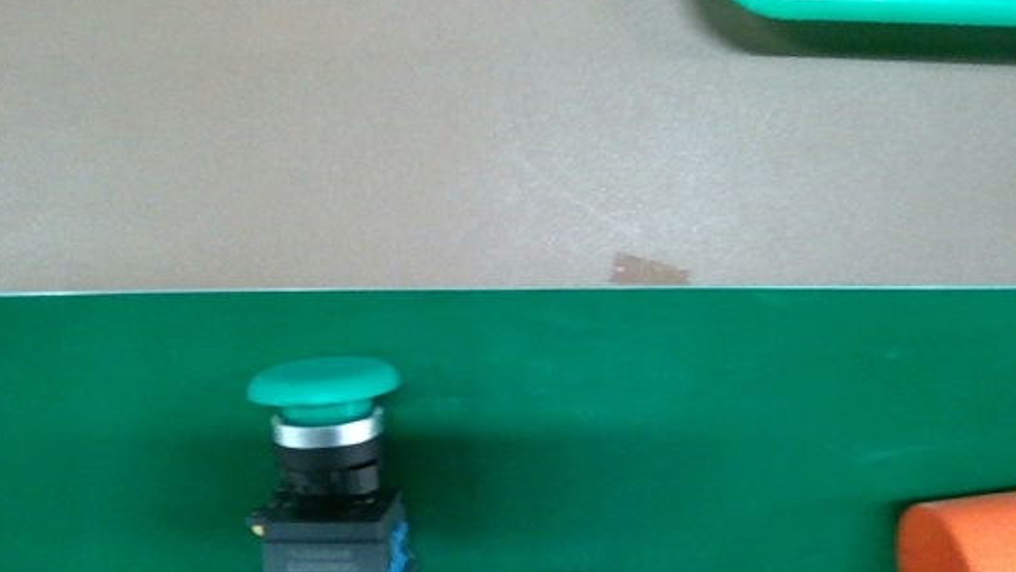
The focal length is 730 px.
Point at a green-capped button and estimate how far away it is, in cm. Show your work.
Location: (318, 392)
Edge pixels: (247, 392), (388, 392)
Size in the image = 388 - 247 = 141 px
True size ≈ 3.9 cm
Distance from the camera = focal length · true size / size in the image = 730 · 3.9 / 141 = 20.2 cm
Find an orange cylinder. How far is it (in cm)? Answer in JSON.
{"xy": [1000, 571], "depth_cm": 17.1}
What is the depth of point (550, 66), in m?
0.268
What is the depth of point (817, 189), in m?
0.265
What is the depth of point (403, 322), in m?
0.205
